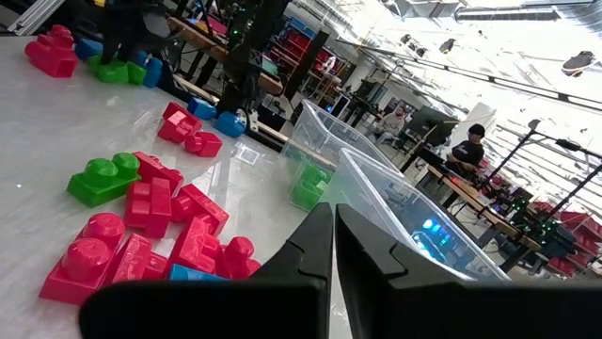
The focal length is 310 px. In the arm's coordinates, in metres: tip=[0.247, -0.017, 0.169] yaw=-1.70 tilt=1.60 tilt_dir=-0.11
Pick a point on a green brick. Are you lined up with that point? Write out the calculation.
Green brick: at (97, 185)
Where the gripper would land if lowered vertically: below the image
Gap right in the image ≈ -0.144 m
Gap up in the image ≈ 0.178 m
Image right, in the arm's axes = (cos(yaw), sin(yaw)) = (cos(-1.70), sin(-1.70)) = (-0.129, -0.992)
Image up, in the arm's axes = (-sin(yaw), cos(yaw)) = (0.992, -0.129)
Move = gap right × image right + gap up × image up = -0.144 × (-0.129, -0.992) + 0.178 × (0.992, -0.129) = (0.195, 0.120) m
Target = tip + move = (0.247, -0.017) + (0.195, 0.120) = (0.442, 0.103) m
Distance to move = √(0.195² + 0.120²) = 0.229 m
Lined up (within 0.02 m)? 0.229 ≥ 0.02, so no
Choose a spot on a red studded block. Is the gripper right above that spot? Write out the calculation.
Red studded block: at (193, 205)
Where the gripper would land if lowered vertically: below the image
Gap right in the image ≈ -0.058 m
Gap up in the image ≈ 0.218 m
Image right, in the arm's axes = (cos(yaw), sin(yaw)) = (cos(-1.70), sin(-1.70)) = (-0.129, -0.992)
Image up, in the arm's axes = (-sin(yaw), cos(yaw)) = (0.992, -0.129)
Move = gap right × image right + gap up × image up = -0.058 × (-0.129, -0.992) + 0.218 × (0.992, -0.129) = (0.224, 0.029) m
Target = tip + move = (0.247, -0.017) + (0.224, 0.029) = (0.471, 0.012) m
Distance to move = √(0.224² + 0.029²) = 0.226 m
Lined up (within 0.02 m)? 0.226 ≥ 0.02, so no
